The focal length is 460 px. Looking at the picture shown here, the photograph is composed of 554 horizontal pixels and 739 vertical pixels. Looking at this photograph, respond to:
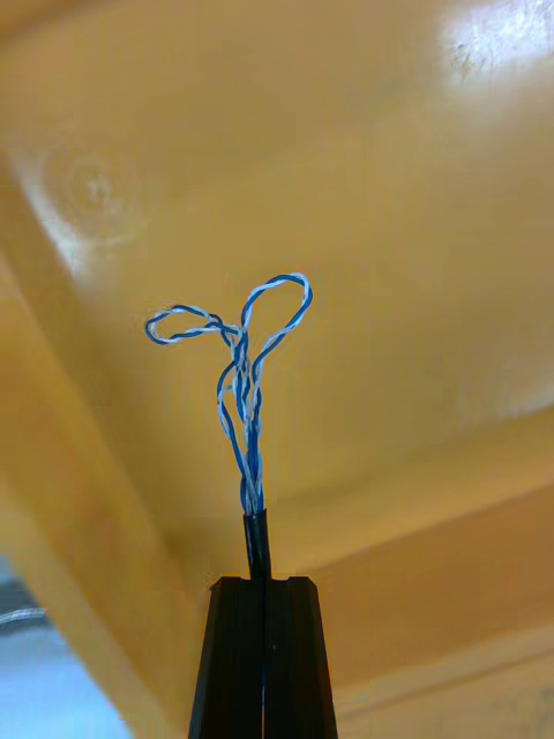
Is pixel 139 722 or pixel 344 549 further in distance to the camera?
pixel 344 549

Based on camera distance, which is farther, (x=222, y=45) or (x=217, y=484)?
(x=217, y=484)

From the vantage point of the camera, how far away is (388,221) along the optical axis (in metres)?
0.187

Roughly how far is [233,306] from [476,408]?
0.411ft

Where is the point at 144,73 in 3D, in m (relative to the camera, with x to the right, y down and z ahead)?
(-0.045, -0.109, 0.166)

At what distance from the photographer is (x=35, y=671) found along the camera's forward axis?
0.251m

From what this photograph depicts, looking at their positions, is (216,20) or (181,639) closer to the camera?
(216,20)

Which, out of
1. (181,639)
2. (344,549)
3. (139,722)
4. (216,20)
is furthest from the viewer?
(344,549)

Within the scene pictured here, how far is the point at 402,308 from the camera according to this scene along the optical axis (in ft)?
0.654

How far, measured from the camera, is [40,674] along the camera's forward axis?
0.827ft

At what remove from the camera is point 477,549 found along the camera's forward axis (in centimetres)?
22.1

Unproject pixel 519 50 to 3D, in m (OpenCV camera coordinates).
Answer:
(0.096, -0.121, 0.170)

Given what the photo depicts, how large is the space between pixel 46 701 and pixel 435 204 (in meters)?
0.333

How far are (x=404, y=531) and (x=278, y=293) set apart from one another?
0.143 m

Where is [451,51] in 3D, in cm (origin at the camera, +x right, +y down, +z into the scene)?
(6.9, -11.9, 16.9)

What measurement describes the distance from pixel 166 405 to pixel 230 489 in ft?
0.174

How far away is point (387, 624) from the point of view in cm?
20.5

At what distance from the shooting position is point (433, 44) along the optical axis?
0.168 m

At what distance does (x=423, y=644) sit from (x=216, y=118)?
0.229 metres

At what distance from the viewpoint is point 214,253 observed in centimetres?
18.8

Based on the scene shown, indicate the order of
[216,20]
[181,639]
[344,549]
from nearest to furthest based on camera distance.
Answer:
[216,20]
[181,639]
[344,549]

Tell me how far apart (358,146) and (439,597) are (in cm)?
19.9

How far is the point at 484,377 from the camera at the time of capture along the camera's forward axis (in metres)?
0.212
